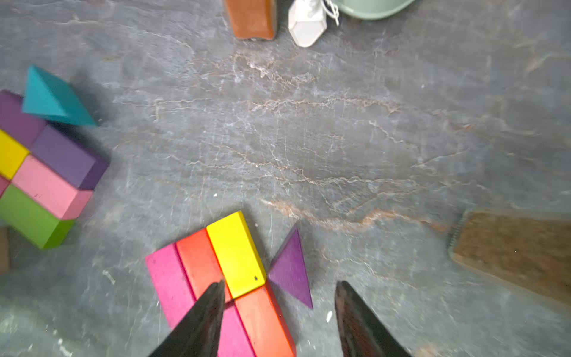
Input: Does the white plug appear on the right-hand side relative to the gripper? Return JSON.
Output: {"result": true}
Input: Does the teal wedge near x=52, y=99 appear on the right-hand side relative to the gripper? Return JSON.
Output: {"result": false}
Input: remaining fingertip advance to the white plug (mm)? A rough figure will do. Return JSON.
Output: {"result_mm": 139}
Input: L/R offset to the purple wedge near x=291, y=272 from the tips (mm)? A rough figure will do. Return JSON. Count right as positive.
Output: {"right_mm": 8}
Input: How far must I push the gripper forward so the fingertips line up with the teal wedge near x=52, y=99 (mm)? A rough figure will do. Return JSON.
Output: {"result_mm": 117}
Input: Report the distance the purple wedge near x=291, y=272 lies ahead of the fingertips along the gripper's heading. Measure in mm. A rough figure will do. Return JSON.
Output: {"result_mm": 44}
